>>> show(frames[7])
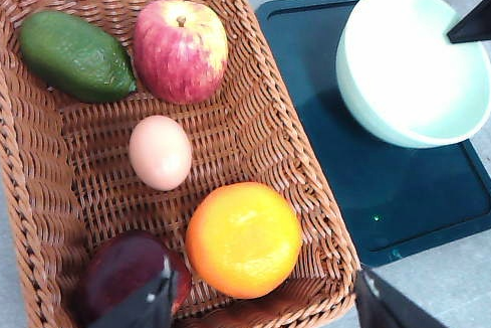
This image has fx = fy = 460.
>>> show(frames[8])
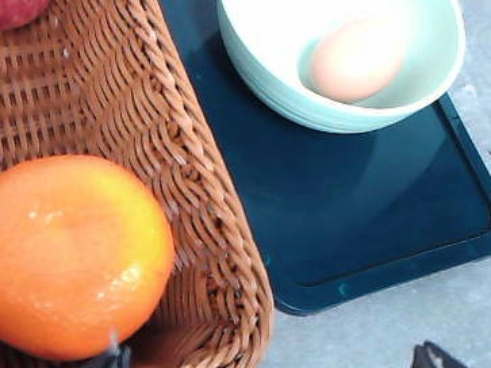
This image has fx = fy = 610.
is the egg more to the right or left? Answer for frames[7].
left

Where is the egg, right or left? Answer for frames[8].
right

